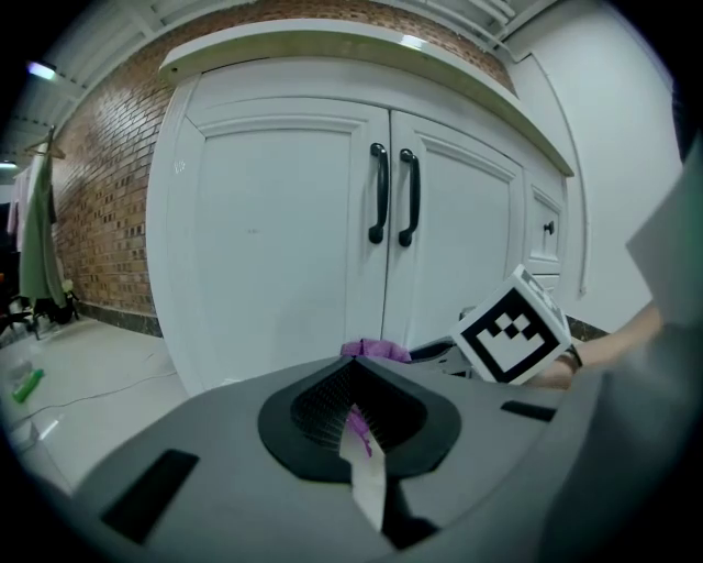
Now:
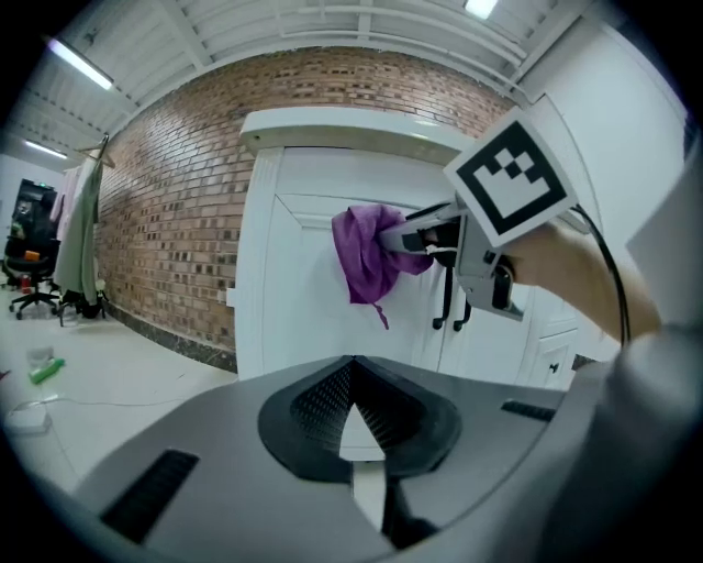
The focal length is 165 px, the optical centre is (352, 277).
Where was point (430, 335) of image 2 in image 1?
[367, 250]
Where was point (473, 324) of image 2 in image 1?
[426, 240]
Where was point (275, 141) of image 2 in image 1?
[192, 69]
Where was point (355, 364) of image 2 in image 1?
on the gripper
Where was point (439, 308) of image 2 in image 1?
[375, 211]
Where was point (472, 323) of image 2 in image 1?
[424, 239]
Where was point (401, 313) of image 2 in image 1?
[324, 221]
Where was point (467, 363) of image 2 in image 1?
[425, 292]
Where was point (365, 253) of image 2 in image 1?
moved
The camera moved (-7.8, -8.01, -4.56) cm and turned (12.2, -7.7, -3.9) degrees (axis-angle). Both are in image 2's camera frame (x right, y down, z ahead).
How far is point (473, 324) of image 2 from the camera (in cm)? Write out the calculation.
Match in image 1: (426, 240)
Lens distortion: too large to triangulate
Estimated depth ≈ 24.5 cm
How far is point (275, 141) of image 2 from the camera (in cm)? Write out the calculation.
Match in image 1: (192, 69)
Lens distortion: too large to triangulate
Estimated depth ≈ 21.1 cm
